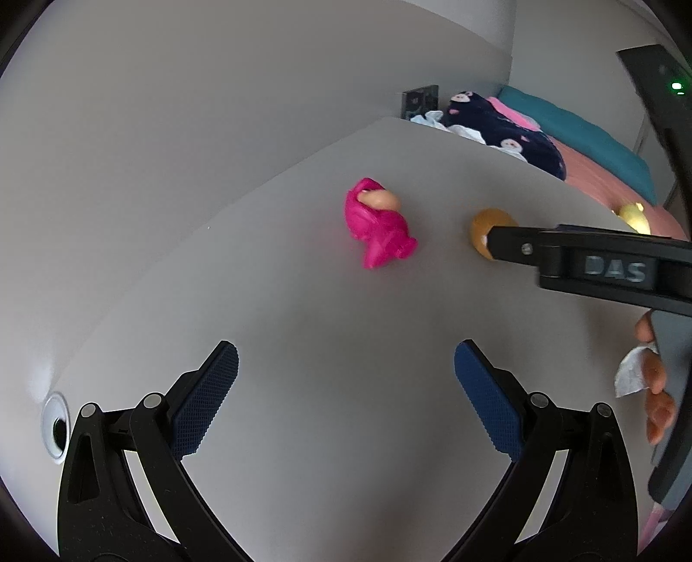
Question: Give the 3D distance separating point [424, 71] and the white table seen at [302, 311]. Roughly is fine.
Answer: I'd say 53 centimetres.

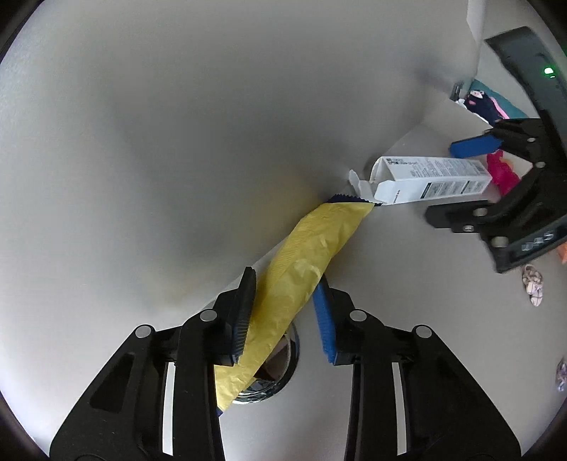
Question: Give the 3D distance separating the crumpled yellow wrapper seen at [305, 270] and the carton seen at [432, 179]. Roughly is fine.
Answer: I'd say 13 centimetres.

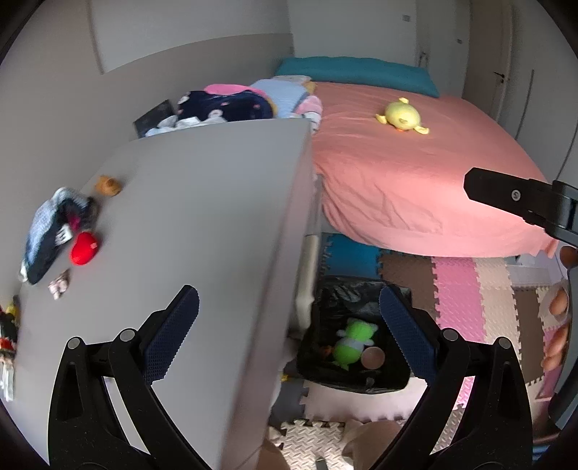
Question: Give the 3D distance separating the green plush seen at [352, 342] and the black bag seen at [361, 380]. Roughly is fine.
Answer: I'd say 16 centimetres.

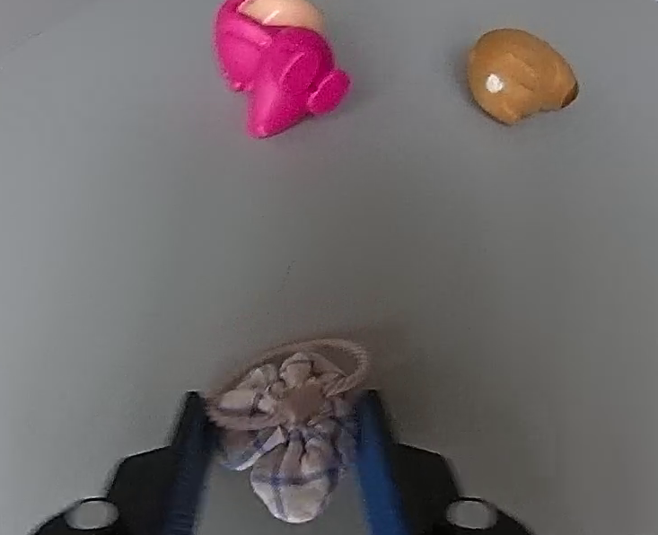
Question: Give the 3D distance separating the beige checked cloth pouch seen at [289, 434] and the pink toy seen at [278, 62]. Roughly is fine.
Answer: I'd say 12 centimetres.

